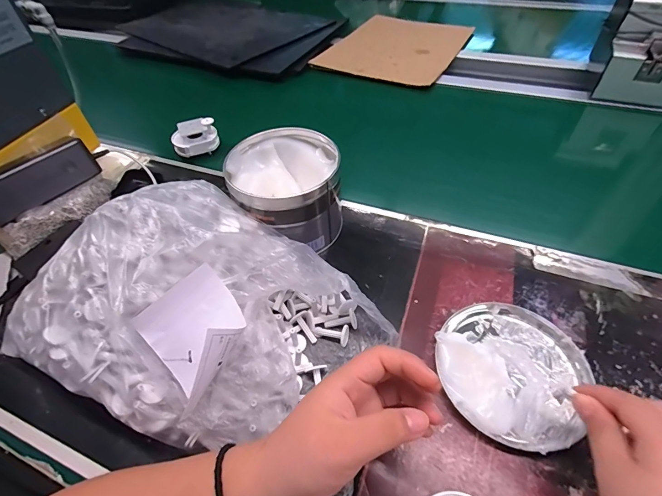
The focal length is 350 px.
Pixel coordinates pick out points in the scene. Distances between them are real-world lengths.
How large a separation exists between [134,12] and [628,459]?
1447 millimetres

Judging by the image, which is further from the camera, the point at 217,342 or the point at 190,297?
the point at 190,297

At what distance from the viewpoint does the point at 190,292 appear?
290 millimetres

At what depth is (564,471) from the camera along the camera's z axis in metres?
0.28

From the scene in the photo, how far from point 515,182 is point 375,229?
554mm

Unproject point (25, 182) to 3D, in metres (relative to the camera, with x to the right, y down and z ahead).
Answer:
(-0.352, -0.076, 0.399)

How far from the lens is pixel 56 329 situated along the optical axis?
285mm

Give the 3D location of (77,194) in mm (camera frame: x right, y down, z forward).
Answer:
(-314, -66, 429)

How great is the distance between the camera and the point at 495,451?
11.39 inches

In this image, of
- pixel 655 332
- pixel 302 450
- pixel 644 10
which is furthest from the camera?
pixel 644 10

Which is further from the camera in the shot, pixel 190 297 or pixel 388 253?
pixel 388 253

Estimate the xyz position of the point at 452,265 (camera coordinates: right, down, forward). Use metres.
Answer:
(0.138, 0.020, 0.408)

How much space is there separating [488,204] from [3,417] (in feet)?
3.00

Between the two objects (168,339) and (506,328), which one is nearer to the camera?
(168,339)

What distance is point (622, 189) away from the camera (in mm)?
790

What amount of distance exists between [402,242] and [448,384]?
176mm

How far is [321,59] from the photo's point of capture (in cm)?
78.9

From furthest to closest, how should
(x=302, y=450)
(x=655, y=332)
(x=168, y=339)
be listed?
(x=655, y=332) → (x=168, y=339) → (x=302, y=450)

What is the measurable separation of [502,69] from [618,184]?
0.36 m

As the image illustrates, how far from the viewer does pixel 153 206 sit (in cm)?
31.4

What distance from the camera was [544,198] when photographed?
843mm

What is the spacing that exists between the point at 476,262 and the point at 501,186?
523mm

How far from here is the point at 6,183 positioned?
388mm
